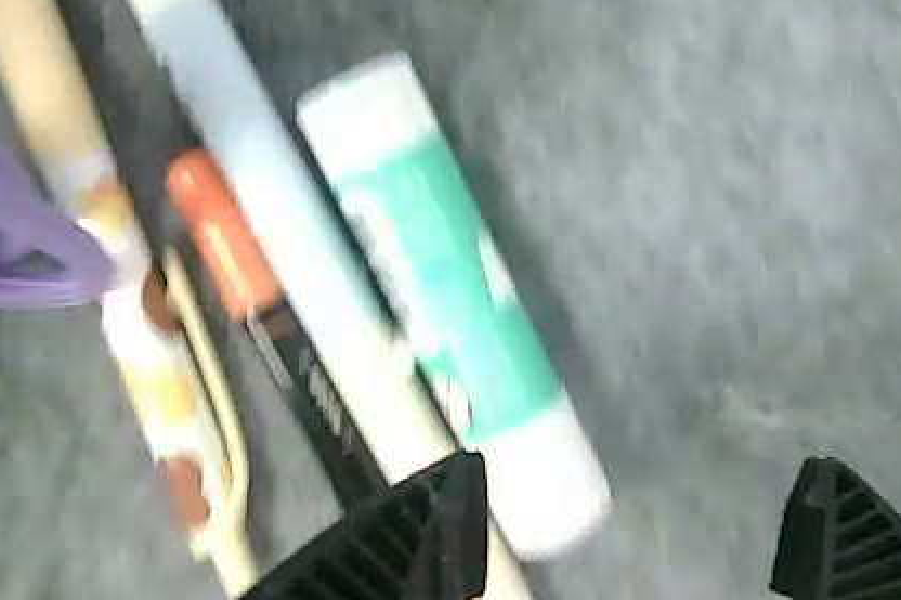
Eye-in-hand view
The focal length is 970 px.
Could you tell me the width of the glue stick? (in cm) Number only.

2.1

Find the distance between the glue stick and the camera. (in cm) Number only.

15.8

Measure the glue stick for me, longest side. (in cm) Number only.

8.9

